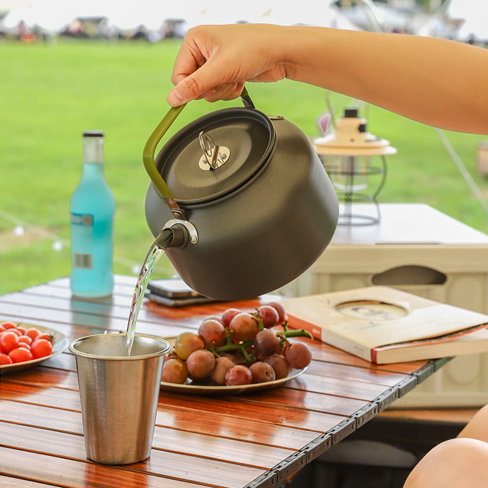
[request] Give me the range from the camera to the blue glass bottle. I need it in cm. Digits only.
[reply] 148.9
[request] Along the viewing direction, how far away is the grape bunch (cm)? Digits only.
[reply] 110.1
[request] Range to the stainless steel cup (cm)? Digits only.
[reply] 87.2
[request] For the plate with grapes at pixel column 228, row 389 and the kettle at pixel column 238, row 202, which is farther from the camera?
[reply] plate with grapes
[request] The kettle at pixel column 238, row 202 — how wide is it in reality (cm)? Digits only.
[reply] 16.1
